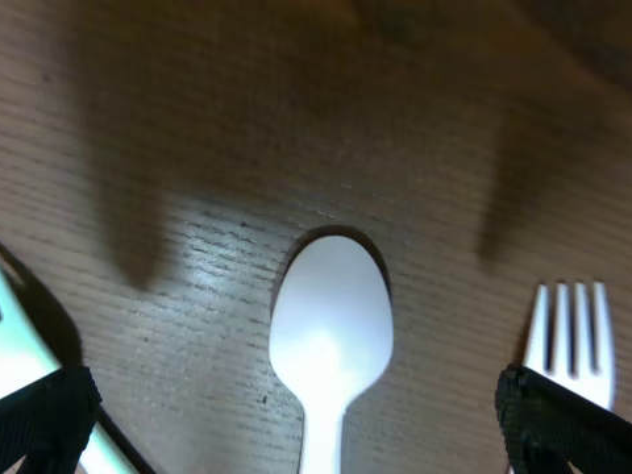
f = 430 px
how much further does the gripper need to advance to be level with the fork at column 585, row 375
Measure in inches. Roughly 0.7 inches
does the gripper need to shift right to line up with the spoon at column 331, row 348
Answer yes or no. Yes
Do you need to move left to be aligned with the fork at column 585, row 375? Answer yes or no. No
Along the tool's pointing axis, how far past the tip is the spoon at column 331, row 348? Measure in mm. Roughly 20 millimeters
